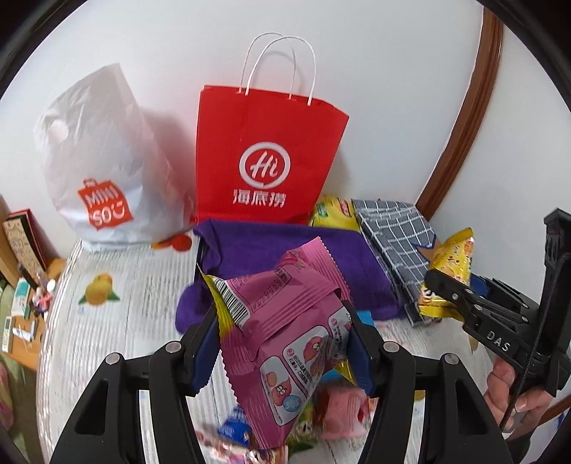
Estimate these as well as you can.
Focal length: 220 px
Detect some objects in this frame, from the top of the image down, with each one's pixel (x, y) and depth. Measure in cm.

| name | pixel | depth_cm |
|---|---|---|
| red paper bag | [262, 155] | 32.7 |
| dark checkered cloth | [394, 231] | 51.1 |
| purple cloth | [230, 250] | 39.4 |
| blue candy packet | [236, 428] | 17.0 |

